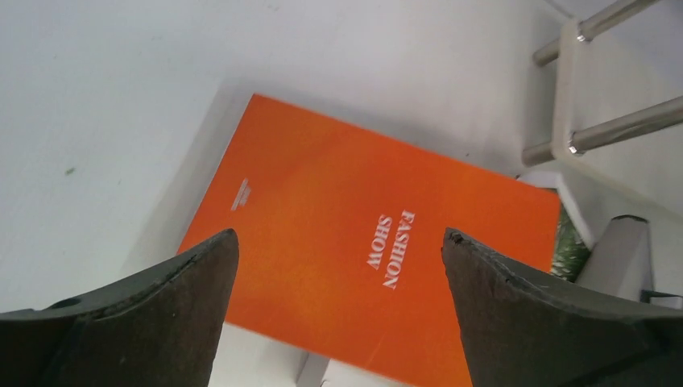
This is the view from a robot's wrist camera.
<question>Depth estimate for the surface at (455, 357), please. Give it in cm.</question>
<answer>24.4 cm</answer>
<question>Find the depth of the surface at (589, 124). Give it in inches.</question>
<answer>16.2 in</answer>
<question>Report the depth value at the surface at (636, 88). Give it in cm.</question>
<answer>47.2 cm</answer>
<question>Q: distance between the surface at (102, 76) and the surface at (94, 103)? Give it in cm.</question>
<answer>2.4 cm</answer>
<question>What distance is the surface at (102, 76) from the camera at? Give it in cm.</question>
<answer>27.2 cm</answer>
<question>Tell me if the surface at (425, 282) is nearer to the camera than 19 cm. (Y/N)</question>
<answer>N</answer>
